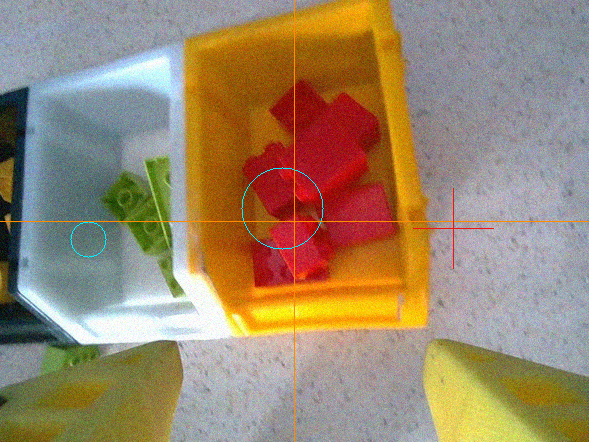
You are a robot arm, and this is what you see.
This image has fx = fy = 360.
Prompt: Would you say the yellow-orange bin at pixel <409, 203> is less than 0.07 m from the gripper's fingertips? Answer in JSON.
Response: {"value": false}

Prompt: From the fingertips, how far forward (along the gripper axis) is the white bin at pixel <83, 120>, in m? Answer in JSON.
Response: {"value_m": 0.209}

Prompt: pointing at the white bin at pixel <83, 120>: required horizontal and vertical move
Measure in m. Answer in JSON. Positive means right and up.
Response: {"right_m": -0.164, "up_m": 0.024}

